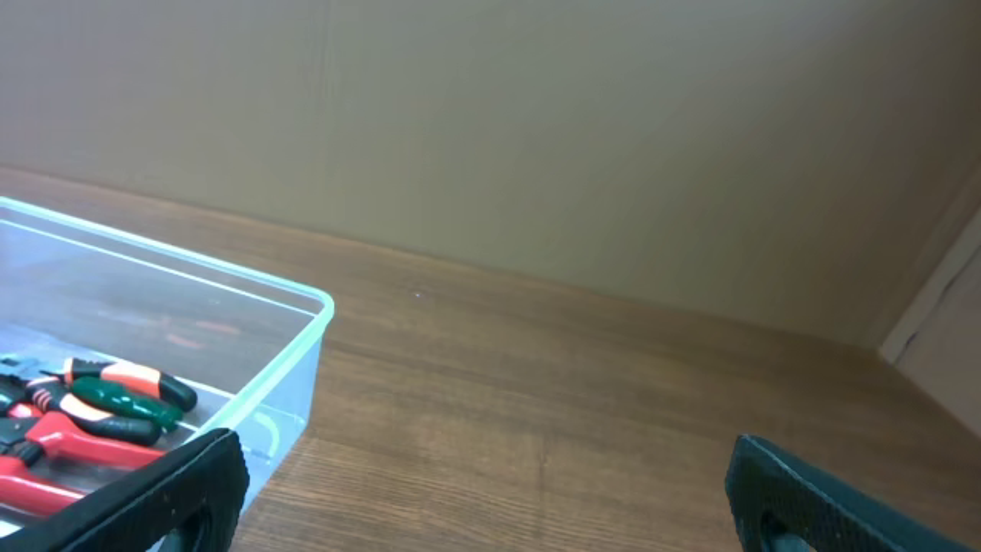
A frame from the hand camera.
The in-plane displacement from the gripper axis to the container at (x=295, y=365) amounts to 10.1 centimetres left and 8.1 centimetres down.
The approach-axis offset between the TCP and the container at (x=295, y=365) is 14.6 centimetres.
